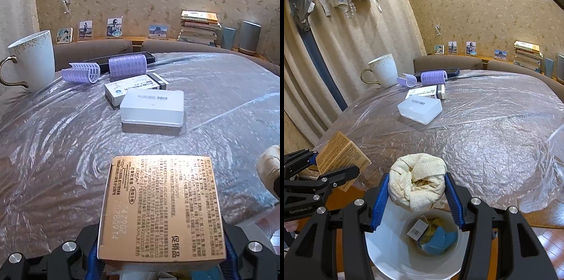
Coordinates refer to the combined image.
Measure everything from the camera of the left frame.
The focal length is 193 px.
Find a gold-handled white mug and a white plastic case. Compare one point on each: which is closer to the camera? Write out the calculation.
Gold-handled white mug: pixel (33, 60), depth ~ 25.0 cm
White plastic case: pixel (152, 107), depth ~ 22.6 cm
Comparison: 22.6 < 25.0
Answer: white plastic case
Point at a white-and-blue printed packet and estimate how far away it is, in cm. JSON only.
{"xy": [134, 83], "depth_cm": 28.0}
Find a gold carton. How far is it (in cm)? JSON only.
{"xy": [161, 207], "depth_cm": 8.4}
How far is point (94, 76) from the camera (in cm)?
31.2
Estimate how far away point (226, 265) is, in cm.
7.3
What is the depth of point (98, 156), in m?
0.203
